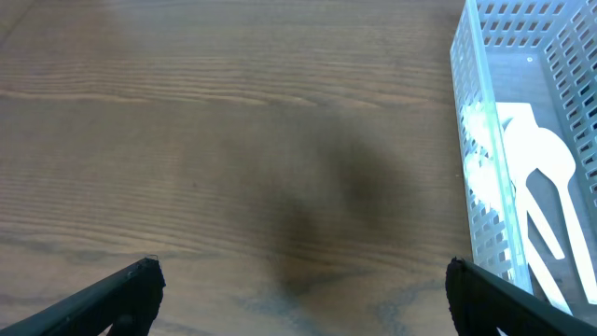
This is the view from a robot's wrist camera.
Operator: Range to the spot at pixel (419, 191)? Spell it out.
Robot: three hundred millimetres
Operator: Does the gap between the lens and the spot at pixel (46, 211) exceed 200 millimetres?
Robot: yes
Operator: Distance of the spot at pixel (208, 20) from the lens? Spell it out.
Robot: four hundred fifty millimetres
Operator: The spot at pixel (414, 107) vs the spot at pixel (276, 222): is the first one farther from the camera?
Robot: yes
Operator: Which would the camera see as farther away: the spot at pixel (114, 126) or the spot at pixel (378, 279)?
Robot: the spot at pixel (114, 126)
